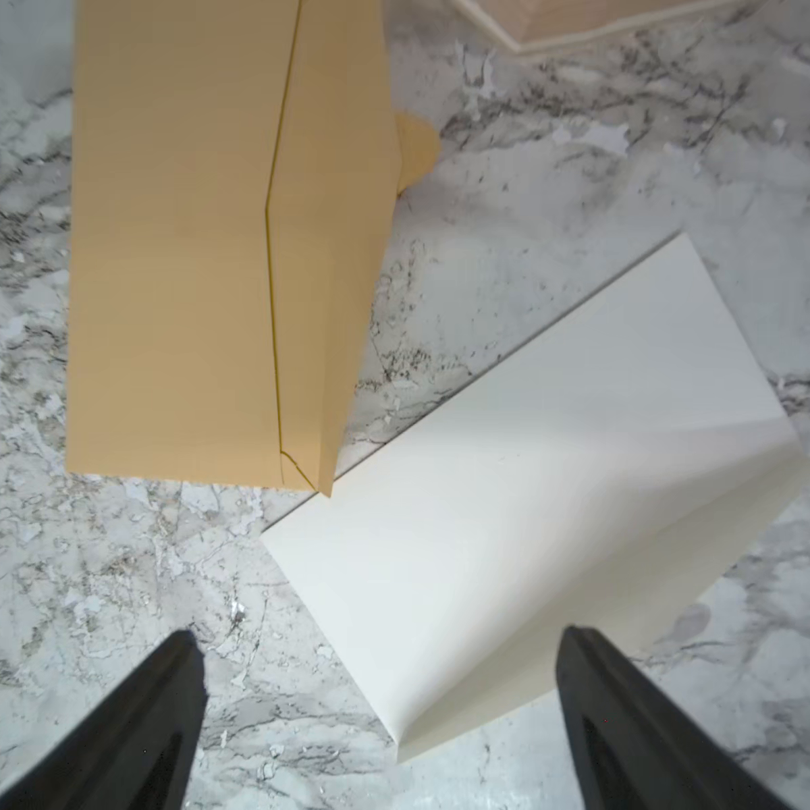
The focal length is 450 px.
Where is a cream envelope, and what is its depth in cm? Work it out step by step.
Location: (528, 491)
Endpoints: (346, 667), (761, 370)
Apparent size = sqrt((761 - 346)^2 + (667 - 370)^2) = 510 px
Actual size: about 22.1 cm
Distance from the camera = focal length * actual size / apparent size = 450 * 22.1 / 510 = 19.5 cm
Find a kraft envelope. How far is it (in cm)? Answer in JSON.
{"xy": [176, 246], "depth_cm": 19.1}
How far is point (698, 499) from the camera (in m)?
0.201
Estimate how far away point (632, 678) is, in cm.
8.0
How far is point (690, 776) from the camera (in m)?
0.062
